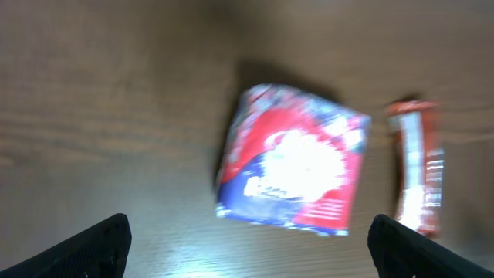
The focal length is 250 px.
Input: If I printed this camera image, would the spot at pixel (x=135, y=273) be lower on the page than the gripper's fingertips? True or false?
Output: True.
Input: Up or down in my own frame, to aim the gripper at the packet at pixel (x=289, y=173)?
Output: Down.
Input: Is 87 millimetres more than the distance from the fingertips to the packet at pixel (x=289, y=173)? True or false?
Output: False.
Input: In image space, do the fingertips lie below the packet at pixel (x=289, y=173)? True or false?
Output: True.
